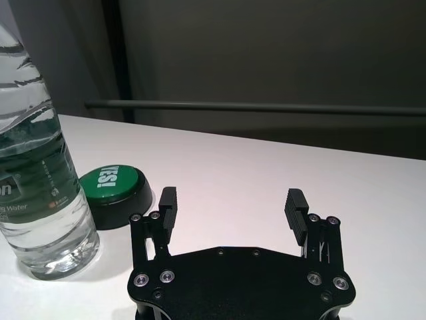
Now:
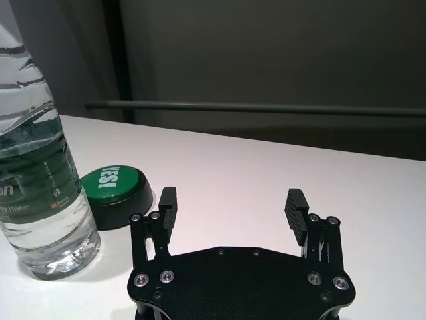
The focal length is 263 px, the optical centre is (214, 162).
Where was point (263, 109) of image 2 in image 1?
[263, 108]
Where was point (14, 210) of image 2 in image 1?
[12, 209]
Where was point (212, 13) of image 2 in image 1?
[212, 12]
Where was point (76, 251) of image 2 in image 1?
[75, 251]
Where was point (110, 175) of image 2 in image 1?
[109, 174]
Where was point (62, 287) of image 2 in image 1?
[62, 286]
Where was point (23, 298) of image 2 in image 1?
[22, 298]
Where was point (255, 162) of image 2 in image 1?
[255, 161]
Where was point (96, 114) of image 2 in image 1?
[96, 114]
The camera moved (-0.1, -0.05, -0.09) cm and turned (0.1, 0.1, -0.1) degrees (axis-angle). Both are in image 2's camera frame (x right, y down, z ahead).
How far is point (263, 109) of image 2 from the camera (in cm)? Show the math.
In image 1: (263, 108)
Lens distortion: small
With the camera's turn undone = (263, 108) rotated by (-0.1, -0.1, 0.1) degrees = (263, 109)
Disparity in x = 263 - 263 = 0 px, too small to triangulate
Depth by eye ≈ 67.5 cm
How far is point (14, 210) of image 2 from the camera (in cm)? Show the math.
In image 1: (12, 209)
Lens distortion: small
With the camera's turn undone = (12, 209) rotated by (-0.1, -0.1, 0.1) degrees = (11, 209)
Disparity in x = 11 - 14 = -3 px, too small to triangulate
Depth by eye ≈ 18.6 cm
